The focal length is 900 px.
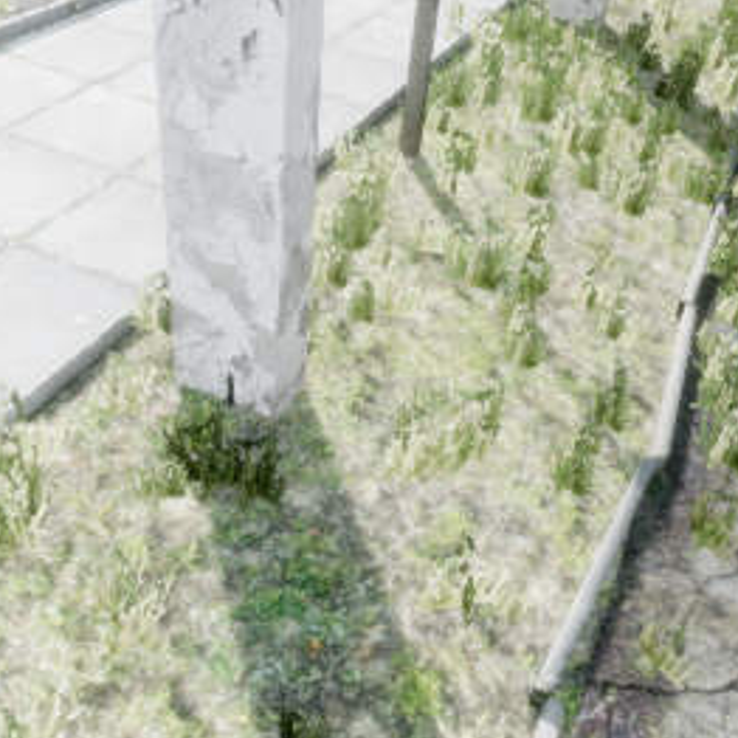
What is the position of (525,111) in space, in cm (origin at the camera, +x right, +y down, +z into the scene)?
(140, -230, 773)

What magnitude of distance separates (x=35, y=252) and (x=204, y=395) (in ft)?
5.35

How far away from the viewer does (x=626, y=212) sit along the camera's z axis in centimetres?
674

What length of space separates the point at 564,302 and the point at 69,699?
11.7 ft

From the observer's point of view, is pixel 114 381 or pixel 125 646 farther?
pixel 114 381

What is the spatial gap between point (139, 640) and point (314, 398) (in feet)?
5.18

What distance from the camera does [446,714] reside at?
12.4 ft

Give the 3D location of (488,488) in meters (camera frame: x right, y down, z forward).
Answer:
(0.64, 0.60, 4.63)

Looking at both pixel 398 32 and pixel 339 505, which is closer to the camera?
pixel 339 505

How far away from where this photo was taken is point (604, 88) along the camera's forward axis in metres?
8.36

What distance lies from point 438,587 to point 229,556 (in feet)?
3.14

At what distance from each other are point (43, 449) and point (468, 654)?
218 cm

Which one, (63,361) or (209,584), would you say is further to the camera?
(63,361)

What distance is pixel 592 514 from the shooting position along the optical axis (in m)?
4.54

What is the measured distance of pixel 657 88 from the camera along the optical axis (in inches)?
330

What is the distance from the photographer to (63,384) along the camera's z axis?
16.2 feet

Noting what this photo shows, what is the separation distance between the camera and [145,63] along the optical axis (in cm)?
789

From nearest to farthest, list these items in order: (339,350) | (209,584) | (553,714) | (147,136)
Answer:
(553,714), (209,584), (339,350), (147,136)

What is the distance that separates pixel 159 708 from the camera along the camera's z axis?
12.4 feet

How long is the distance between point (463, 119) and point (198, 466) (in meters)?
4.58

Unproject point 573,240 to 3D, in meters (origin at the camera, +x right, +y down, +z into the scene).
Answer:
(1.51, -0.95, 6.40)

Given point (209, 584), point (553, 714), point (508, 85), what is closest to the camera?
point (553, 714)

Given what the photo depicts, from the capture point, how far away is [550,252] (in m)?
6.27
